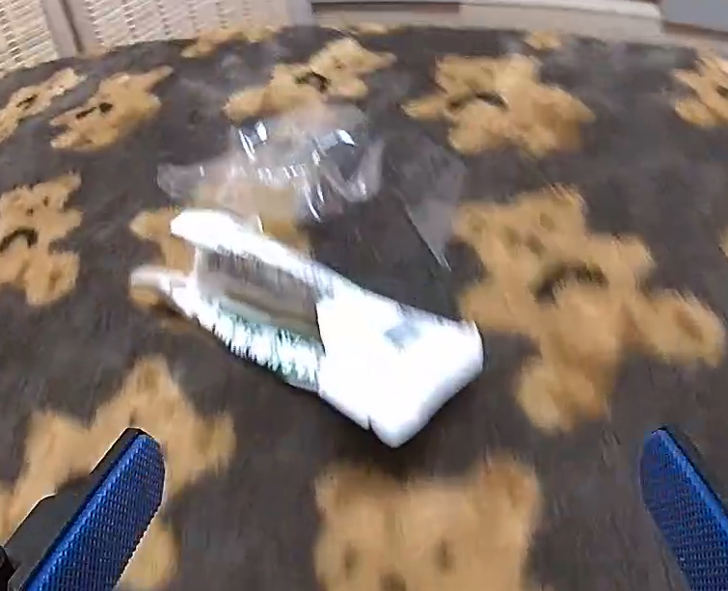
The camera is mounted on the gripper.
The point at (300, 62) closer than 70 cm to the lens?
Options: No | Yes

Yes

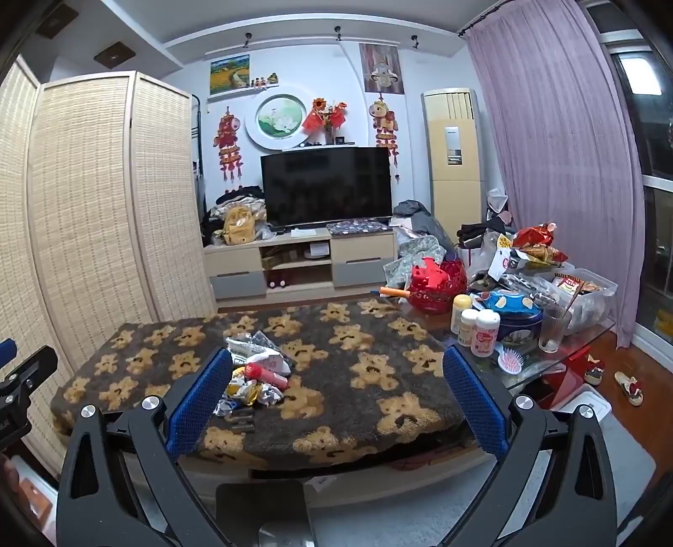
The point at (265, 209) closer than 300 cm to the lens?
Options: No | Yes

Yes

